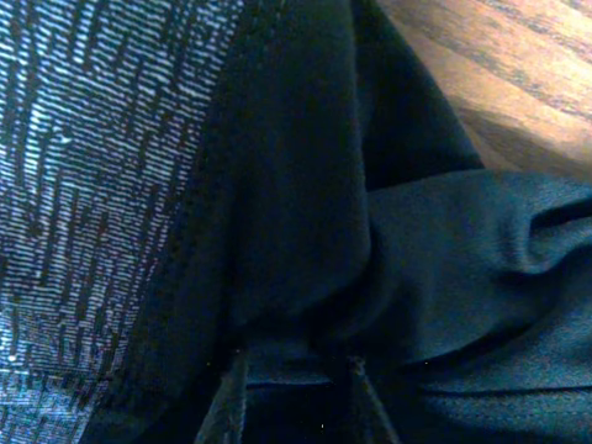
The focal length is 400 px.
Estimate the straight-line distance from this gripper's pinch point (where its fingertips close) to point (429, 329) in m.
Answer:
0.036

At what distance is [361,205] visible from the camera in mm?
86

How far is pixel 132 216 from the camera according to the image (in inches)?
2.95

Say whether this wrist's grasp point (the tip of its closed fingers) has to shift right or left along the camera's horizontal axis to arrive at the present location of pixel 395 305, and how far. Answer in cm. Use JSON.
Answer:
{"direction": "right", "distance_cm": 2.6}

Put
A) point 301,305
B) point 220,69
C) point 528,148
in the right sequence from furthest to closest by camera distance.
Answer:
1. point 528,148
2. point 301,305
3. point 220,69

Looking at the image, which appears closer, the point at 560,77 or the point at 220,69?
the point at 220,69

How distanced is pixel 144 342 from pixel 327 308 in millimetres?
40

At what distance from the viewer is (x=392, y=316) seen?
0.095 meters

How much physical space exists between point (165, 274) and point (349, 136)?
4.6 cm

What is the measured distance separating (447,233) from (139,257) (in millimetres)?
70

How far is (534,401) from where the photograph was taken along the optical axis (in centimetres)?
10.3

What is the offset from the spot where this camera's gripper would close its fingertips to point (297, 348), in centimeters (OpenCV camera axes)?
(0.3, -0.5, -0.2)

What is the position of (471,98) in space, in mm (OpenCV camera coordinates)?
(46, -32, 104)

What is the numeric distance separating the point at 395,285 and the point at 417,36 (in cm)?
6.1

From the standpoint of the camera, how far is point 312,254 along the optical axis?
0.286 ft

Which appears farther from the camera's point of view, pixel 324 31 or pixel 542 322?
pixel 542 322

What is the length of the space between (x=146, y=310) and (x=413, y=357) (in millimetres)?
63

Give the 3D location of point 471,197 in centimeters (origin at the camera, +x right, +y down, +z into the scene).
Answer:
(4.2, -0.6, 9.7)

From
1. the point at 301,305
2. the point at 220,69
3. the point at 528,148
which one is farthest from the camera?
the point at 528,148

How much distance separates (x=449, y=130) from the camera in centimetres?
9.7

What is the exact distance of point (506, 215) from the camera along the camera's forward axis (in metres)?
0.100

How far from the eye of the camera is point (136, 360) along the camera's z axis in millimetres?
83

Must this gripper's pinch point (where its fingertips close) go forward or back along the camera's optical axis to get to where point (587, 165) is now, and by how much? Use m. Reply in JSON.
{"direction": "forward", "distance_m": 0.021}

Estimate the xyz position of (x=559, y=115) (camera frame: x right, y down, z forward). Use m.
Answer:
(0.073, -0.029, 0.111)

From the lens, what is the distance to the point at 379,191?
9.5 cm

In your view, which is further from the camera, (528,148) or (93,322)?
(528,148)
